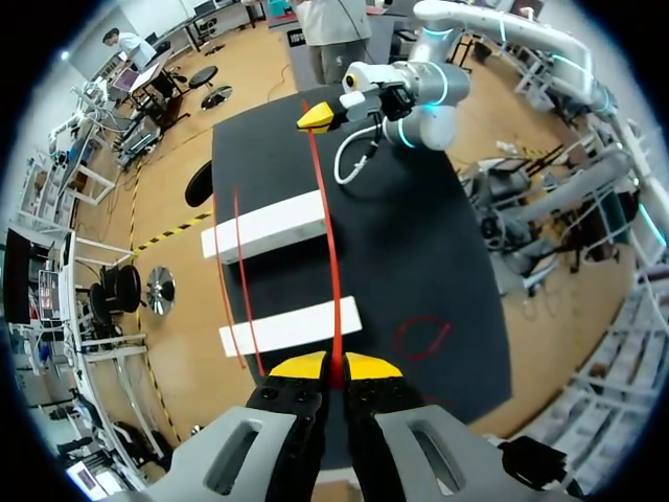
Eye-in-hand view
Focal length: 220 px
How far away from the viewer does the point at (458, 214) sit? Around 52.5 centimeters.
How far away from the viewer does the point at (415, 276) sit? Around 50.5 centimeters.
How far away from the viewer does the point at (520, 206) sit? Around 98.5 centimeters.
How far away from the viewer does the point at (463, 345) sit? Around 47.3 centimeters.
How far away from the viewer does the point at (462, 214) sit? Around 52.4 centimeters.
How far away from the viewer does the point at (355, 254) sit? Around 51.7 centimeters.
